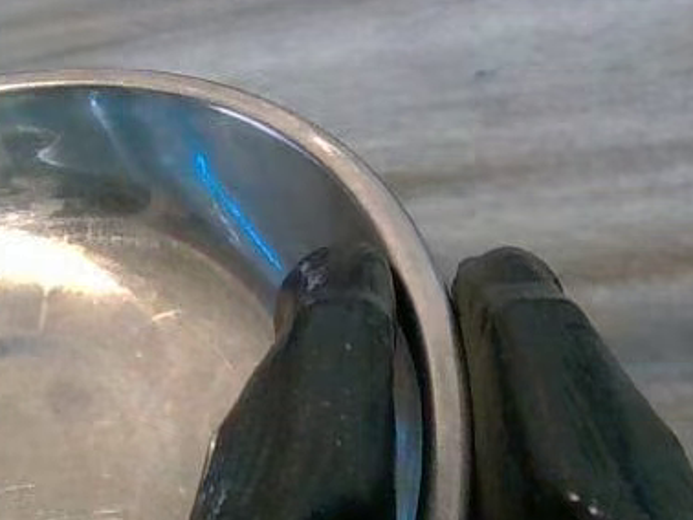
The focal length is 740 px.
Of the spot at <591, 213> and the spot at <516, 15>, nearest the camera position is the spot at <591, 213>.
In this image, the depth of the spot at <486, 116> is roughly 18 centimetres.
The photo places the spot at <554, 136> at a depth of 17 centimetres.
